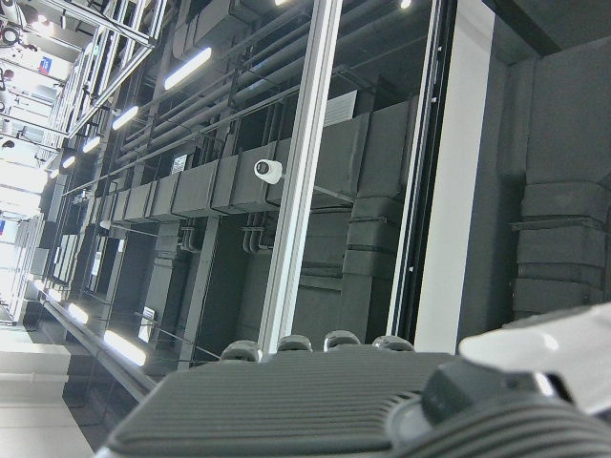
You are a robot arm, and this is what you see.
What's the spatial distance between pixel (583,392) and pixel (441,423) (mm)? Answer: 28
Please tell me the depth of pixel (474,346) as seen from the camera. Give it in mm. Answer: 90
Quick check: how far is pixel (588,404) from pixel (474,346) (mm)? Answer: 22
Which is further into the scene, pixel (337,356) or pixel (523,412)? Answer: pixel (337,356)
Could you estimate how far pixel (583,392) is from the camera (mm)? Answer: 81
